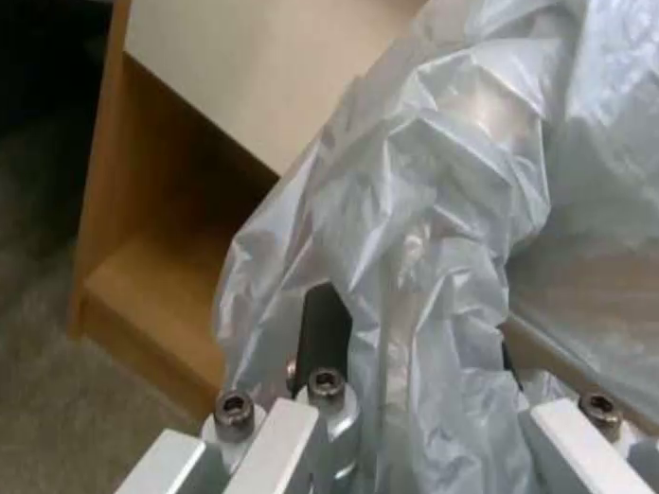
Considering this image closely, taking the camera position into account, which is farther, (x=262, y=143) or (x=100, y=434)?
(x=100, y=434)

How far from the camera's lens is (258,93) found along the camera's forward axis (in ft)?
1.13

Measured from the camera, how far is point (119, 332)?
50.3 centimetres

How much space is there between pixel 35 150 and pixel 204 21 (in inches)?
16.79

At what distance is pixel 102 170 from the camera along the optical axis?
16.68 inches

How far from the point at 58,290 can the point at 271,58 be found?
1.206ft

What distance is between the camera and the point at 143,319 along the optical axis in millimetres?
493

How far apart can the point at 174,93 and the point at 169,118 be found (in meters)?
0.14

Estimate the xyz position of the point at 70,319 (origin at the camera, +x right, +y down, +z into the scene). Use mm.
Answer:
(-280, 59, 503)

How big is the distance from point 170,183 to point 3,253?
7.57 inches

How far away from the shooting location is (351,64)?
0.31 meters

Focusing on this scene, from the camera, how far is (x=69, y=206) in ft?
1.99

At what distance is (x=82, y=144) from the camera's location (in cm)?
67.5

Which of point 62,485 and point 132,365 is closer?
point 62,485

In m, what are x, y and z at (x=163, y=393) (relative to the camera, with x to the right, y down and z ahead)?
(-0.187, 0.124, 0.521)

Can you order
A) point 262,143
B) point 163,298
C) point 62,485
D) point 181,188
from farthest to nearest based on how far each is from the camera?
point 181,188, point 163,298, point 62,485, point 262,143

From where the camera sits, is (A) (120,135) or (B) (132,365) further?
(B) (132,365)

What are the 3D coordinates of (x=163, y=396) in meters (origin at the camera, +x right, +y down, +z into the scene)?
(-0.186, 0.127, 0.520)

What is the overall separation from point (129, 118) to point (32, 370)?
22.6 cm

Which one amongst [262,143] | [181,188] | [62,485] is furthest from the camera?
[181,188]

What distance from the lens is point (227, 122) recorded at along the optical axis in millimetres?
361

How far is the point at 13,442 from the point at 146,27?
31.5cm

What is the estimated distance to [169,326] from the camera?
0.50 metres
